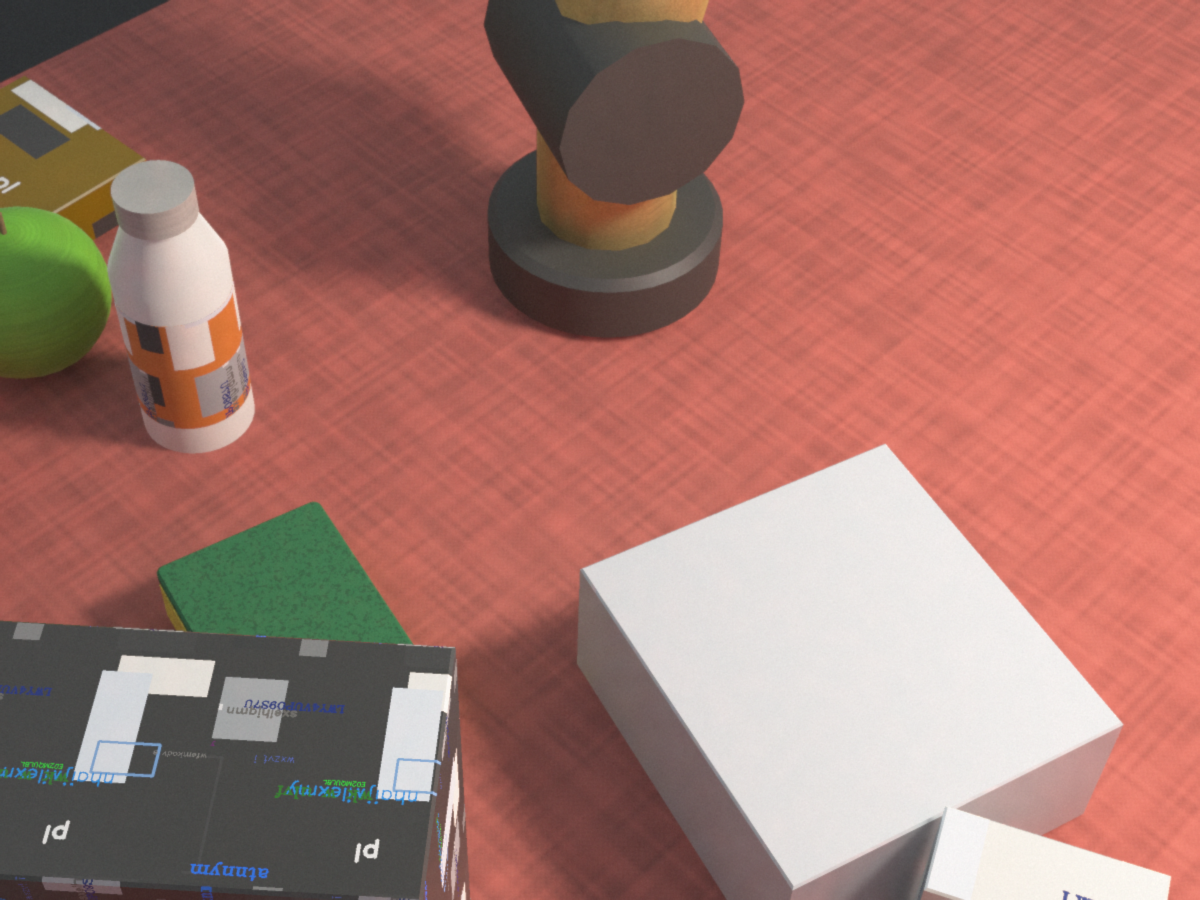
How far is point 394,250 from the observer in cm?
82.2

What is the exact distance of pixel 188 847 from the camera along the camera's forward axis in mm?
376

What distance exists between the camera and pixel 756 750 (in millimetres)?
582

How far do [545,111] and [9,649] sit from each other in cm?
36.7

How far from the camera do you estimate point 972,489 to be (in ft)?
2.415

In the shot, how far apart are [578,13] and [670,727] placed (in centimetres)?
28.1

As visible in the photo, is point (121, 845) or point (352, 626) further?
point (352, 626)

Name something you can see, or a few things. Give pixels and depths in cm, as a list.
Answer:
- bottle (178, 312): 67.8 cm

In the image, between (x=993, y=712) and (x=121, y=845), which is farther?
(x=993, y=712)

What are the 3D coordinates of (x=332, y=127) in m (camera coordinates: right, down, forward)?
(-0.131, -0.158, 0.879)

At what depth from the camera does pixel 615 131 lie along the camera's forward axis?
2.314 ft

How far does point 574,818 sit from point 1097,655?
21.1cm

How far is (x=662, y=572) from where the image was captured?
62.9 centimetres

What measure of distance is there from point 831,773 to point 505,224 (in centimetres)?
31.1

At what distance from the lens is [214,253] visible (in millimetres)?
681

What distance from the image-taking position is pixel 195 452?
2.419ft

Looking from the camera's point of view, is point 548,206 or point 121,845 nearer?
point 121,845

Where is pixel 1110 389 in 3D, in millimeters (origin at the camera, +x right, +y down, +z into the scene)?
(220, -26, 775)
